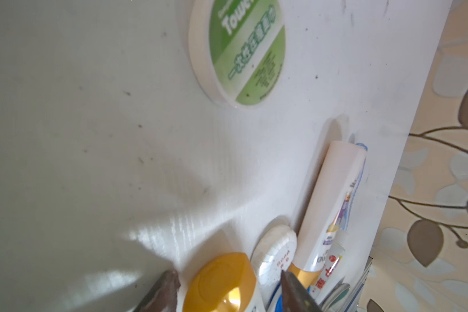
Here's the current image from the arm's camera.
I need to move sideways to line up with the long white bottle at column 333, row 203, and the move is 0.081 metres right.
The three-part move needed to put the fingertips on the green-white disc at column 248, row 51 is 0.008 metres right, 0.093 metres up and 0.024 metres forward.
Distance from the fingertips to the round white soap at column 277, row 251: 0.055 metres.
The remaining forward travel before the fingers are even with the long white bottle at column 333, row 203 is 0.060 metres.
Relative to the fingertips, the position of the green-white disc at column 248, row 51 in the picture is higher.
